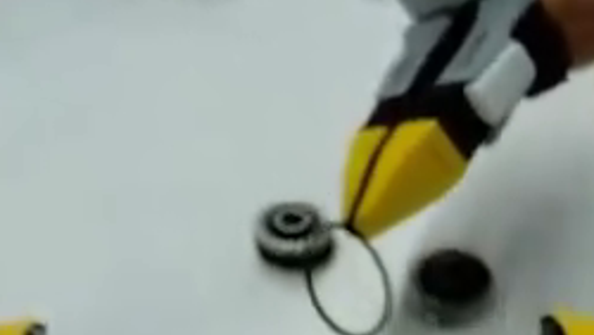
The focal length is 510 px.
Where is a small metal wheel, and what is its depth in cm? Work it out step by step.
Location: (291, 234)
Edge pixels: (255, 236), (333, 236)
Size in the image = 333 - 255 = 78 px
Physical size: about 4.1 cm
Distance = focal length * physical size / size in the image = 510 * 4.1 / 78 = 26.8 cm
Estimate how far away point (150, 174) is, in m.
0.34
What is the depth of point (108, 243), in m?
0.28
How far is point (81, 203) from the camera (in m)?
0.31
